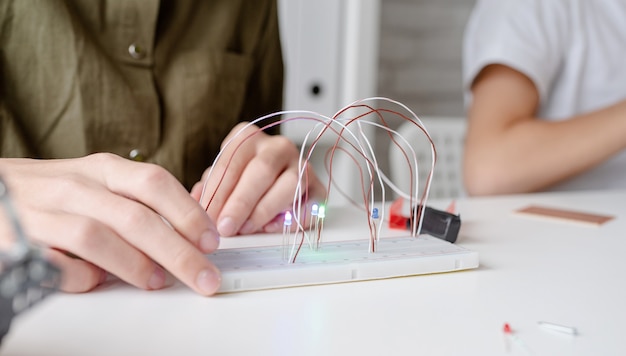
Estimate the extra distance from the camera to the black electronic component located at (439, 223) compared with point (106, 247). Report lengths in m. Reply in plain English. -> Around 0.13 m deeper.
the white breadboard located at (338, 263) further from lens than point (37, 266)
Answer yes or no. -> Yes
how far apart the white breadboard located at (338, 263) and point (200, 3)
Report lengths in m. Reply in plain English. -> Roughly 0.41 m in a straight line.
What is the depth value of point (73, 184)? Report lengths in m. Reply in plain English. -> About 0.51 m from the camera.
